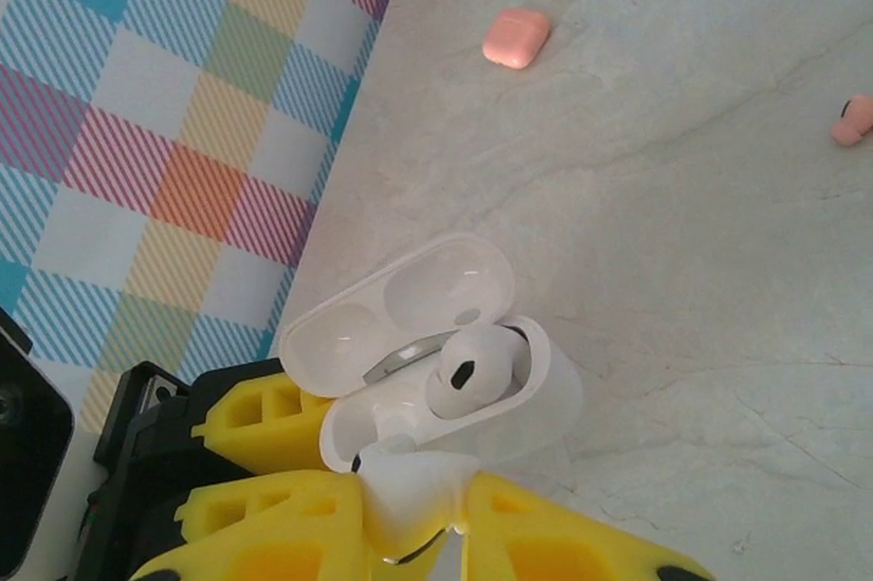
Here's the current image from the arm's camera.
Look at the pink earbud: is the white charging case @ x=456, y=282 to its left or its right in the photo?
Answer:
left
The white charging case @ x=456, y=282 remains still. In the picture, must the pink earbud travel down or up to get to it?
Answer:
down
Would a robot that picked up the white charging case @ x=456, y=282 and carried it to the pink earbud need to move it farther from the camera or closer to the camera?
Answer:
farther
